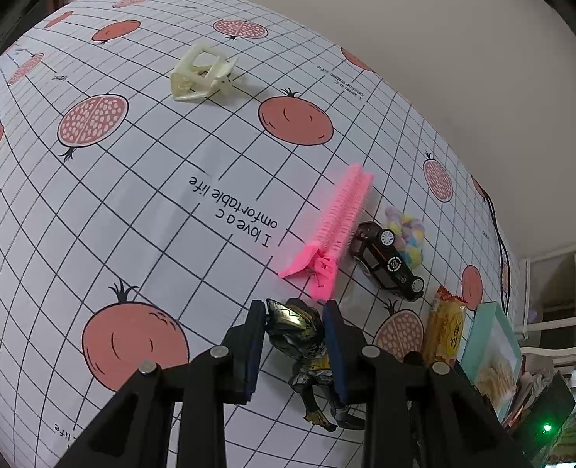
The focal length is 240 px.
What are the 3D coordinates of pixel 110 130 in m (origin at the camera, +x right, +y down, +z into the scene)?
(-0.136, -0.082, 0.132)

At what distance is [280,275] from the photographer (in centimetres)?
14.8

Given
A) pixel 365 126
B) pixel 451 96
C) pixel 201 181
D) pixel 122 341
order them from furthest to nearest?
pixel 451 96
pixel 365 126
pixel 201 181
pixel 122 341

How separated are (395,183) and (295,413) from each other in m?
0.222

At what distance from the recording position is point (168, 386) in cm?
6.0

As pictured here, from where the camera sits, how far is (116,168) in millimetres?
128

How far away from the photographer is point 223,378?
66 mm

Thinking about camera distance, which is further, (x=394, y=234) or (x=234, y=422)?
(x=394, y=234)

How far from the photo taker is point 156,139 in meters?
0.145

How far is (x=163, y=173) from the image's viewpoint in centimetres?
14.1

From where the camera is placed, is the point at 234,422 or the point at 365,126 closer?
the point at 234,422

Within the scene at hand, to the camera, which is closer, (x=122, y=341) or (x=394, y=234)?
(x=122, y=341)

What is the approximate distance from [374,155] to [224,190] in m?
0.154

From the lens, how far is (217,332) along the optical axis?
12.7 cm

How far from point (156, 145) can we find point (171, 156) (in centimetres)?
1.7

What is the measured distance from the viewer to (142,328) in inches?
4.39

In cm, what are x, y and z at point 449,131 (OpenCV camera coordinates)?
(25.6, -17.0, 29.0)

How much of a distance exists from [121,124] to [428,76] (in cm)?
39.2

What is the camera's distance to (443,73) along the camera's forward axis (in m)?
0.239

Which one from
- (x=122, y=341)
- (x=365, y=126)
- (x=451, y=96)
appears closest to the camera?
(x=122, y=341)

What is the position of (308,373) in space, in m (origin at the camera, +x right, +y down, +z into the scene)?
(0.011, 0.075, 0.111)

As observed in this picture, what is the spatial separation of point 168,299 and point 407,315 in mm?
189

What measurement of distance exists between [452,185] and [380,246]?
0.735 ft
